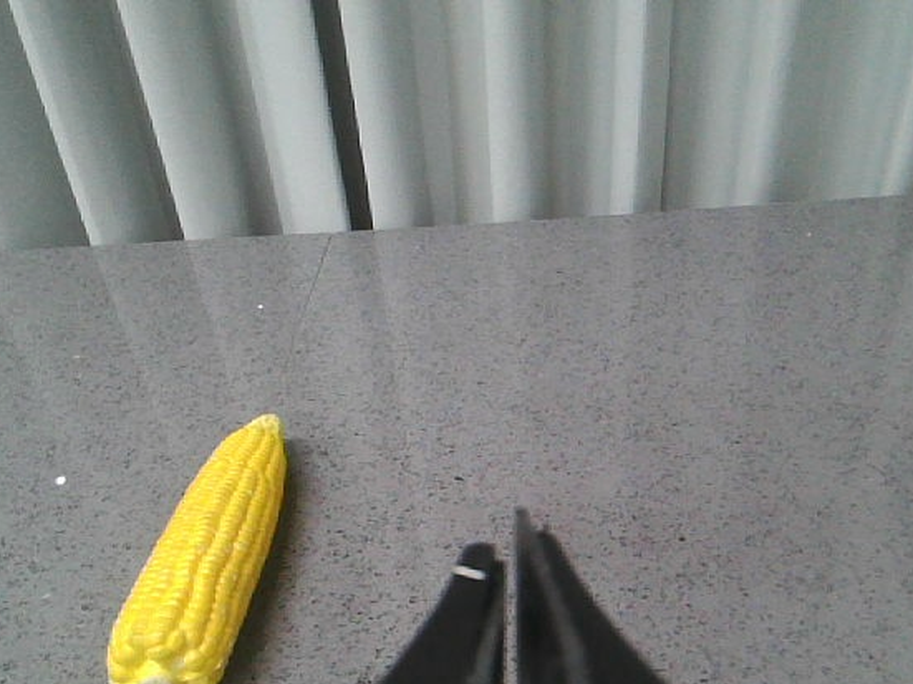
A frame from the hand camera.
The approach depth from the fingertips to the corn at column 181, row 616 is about 6.9 in.
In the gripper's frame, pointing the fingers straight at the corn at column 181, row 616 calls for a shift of 5.2 in left and 5.3 in down.
